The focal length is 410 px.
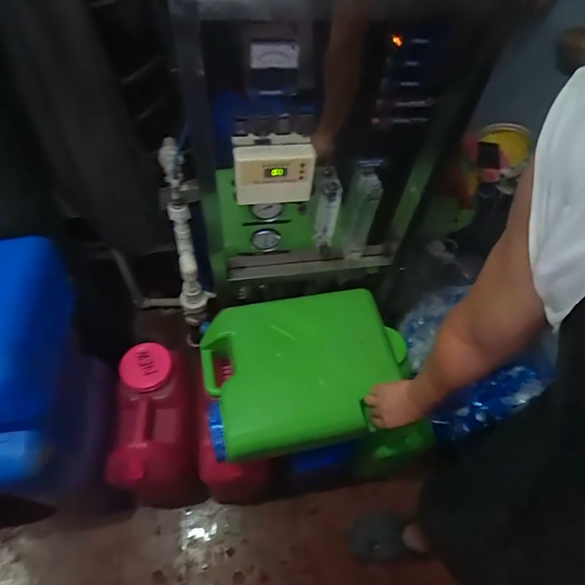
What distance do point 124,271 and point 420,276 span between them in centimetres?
96.9

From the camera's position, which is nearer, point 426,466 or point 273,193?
point 273,193

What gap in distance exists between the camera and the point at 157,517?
116.5cm

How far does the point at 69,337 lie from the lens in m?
0.807

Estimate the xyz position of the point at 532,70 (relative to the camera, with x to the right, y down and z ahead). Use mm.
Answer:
(765, -708, 1298)

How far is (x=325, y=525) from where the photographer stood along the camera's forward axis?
118.6cm

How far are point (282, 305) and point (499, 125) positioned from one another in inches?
41.35

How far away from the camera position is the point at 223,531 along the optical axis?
46.26 inches

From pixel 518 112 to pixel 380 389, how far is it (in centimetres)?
116.5

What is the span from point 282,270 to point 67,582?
3.277 feet

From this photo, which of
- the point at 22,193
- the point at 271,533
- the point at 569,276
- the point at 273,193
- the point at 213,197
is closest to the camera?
the point at 569,276

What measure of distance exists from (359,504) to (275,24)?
1.214 meters

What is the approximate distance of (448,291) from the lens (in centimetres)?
132.7

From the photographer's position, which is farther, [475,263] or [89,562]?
[475,263]

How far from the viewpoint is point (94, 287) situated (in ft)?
3.881

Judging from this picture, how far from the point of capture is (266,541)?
1167 mm

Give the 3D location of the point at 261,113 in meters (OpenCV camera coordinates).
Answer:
(-0.046, -0.271, 0.615)

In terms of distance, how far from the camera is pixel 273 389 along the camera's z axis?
2.832ft

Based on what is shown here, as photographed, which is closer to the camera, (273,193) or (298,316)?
(273,193)

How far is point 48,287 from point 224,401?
40.5cm

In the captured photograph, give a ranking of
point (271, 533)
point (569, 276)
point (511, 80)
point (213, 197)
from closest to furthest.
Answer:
point (569, 276) < point (213, 197) < point (271, 533) < point (511, 80)

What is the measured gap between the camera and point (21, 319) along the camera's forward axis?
29.48 inches

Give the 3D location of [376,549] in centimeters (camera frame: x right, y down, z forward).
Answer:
(22.9, 69.8, 110.6)
